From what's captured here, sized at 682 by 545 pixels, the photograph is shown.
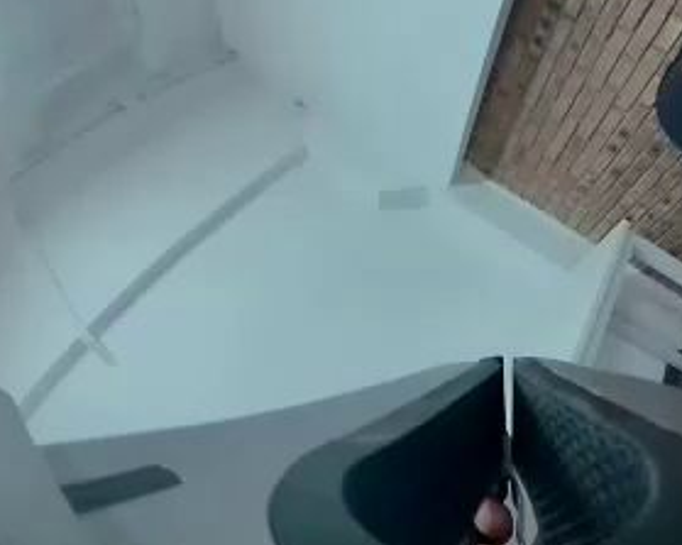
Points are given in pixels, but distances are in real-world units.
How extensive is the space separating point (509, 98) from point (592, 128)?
32.8 cm

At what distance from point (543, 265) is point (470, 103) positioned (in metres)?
0.732

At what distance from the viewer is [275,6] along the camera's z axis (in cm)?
151.0

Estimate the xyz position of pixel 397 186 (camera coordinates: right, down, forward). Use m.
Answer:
(0.233, -0.370, 1.610)

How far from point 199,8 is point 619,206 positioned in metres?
2.342

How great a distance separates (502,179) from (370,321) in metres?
0.807

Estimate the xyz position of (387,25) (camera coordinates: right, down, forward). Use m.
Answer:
(0.100, -0.840, 1.117)

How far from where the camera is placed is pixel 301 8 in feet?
4.549

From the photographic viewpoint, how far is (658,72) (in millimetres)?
638

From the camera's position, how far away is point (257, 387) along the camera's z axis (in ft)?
4.535

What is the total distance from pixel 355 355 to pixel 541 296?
2.415 ft

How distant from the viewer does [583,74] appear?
83.2 centimetres

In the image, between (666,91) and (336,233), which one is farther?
(336,233)

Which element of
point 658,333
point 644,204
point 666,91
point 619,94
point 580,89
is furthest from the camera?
point 658,333

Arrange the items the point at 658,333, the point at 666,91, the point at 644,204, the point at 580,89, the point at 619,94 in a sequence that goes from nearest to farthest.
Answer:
the point at 666,91 → the point at 619,94 → the point at 580,89 → the point at 644,204 → the point at 658,333

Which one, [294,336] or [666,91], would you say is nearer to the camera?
[666,91]

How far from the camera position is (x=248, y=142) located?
180.6 cm

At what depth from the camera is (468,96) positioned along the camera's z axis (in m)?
1.083

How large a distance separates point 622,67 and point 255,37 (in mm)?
1808

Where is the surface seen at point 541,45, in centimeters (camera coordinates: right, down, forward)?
(57.0, -69.7, 87.0)

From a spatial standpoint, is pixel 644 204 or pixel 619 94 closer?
pixel 619 94

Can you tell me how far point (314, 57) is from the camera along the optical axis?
1562mm

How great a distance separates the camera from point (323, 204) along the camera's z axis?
164.2cm
